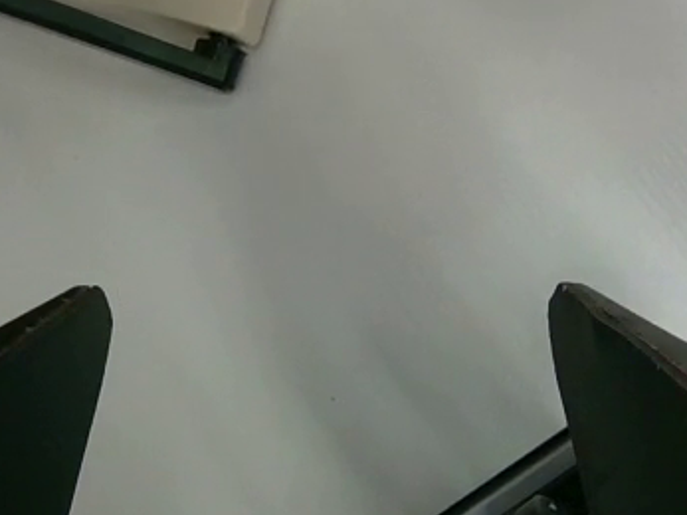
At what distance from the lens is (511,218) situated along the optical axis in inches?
14.18

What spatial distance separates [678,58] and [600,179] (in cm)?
6.3

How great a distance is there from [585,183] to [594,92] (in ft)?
0.138

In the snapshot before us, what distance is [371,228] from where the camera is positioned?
37.9 centimetres

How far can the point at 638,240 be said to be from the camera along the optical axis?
0.345m

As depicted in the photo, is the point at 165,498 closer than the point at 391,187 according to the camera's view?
No

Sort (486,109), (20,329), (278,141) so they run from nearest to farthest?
(20,329)
(486,109)
(278,141)

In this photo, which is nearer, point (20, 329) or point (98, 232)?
point (20, 329)

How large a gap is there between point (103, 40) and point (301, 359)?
0.181m

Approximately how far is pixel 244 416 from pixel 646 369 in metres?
0.310

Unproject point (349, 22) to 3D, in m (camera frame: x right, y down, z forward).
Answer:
(0.003, -0.118, 0.384)

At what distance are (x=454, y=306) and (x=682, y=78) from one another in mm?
144

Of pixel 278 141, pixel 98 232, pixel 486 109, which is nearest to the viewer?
pixel 486 109

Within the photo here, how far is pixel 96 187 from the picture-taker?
0.422 metres

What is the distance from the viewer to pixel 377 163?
37.8 centimetres

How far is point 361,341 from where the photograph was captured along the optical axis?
0.379 m

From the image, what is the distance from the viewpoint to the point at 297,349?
1.271 feet

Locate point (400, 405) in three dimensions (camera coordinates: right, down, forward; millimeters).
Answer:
(27, 69, 373)

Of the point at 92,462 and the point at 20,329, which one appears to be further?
the point at 92,462

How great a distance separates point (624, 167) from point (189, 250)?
21.8cm

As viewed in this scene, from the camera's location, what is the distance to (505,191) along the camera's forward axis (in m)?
0.361

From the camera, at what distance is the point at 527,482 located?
0.356 m

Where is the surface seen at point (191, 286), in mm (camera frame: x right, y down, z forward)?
(-80, 15, 405)
